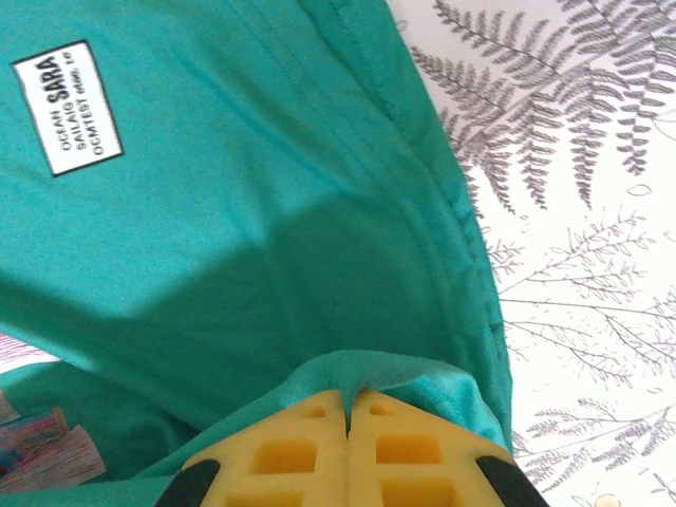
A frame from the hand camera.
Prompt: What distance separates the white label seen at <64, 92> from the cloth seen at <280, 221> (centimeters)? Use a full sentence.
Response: The 3D distance between the white label seen at <64, 92> and the cloth seen at <280, 221> comes to 10.5 centimeters.

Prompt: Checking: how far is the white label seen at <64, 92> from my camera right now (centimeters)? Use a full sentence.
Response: Judging by eye, the white label seen at <64, 92> is 17.0 centimeters from the camera.

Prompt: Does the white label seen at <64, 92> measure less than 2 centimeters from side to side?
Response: Nope

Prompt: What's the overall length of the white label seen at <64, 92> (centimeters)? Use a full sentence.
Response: Along its longest axis, the white label seen at <64, 92> measures 4.9 centimeters.

